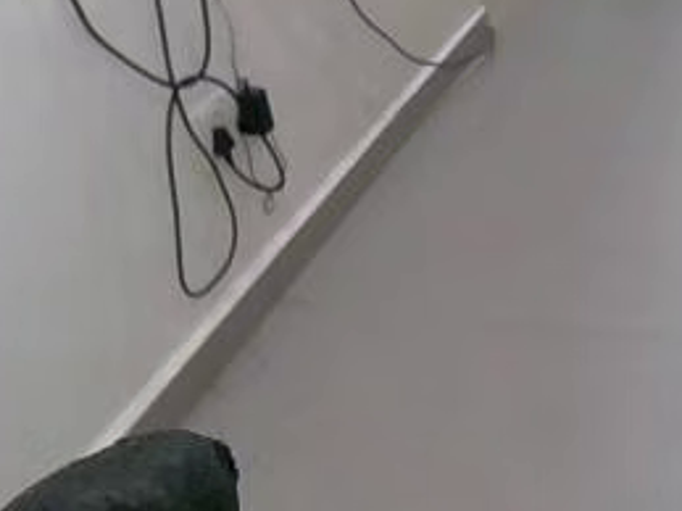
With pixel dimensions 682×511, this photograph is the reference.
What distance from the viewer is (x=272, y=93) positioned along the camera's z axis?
1.449 meters

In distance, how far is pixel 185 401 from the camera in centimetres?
130.7

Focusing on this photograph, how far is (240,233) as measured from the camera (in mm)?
1408

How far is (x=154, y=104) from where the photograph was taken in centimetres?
122.8

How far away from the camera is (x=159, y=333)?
127.2 centimetres

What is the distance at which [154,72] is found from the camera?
1218 millimetres

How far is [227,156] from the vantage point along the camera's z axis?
1.361 meters

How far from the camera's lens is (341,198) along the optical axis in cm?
163.8

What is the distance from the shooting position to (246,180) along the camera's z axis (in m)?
1.406
